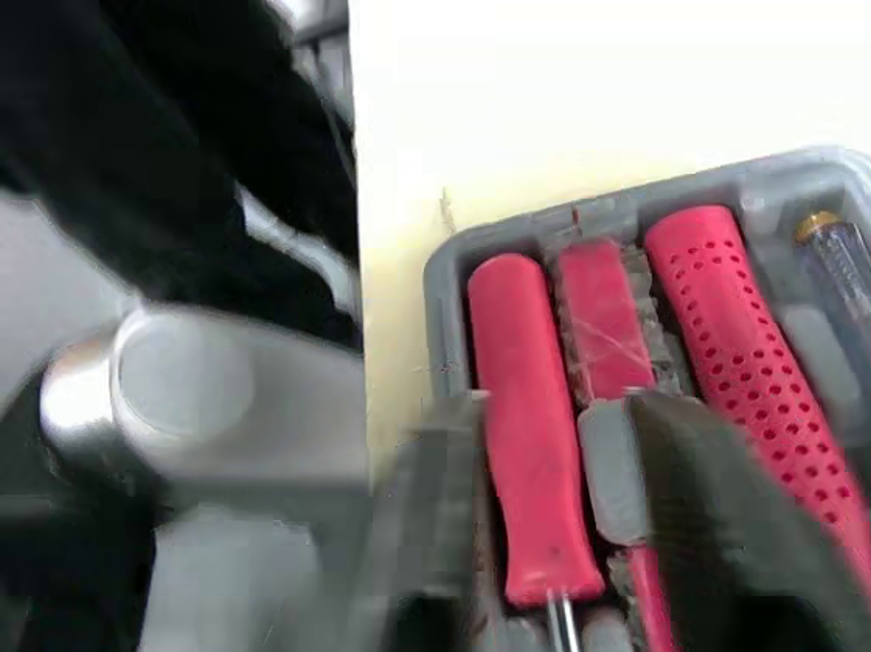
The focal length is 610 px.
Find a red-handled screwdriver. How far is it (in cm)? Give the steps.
Pixel: (530, 427)
Opposite edges: (502, 506), (582, 495)
Size in pixels = √((582 − 502)² + (506 − 495)²) = 81 px
Actual size ≈ 1.7 cm
Distance = focal length × actual size ÷ size in pixels = 610 × 1.7 ÷ 81 = 12.8 cm
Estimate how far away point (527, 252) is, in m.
0.17
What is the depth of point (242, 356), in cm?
29.2
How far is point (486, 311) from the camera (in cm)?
15.4
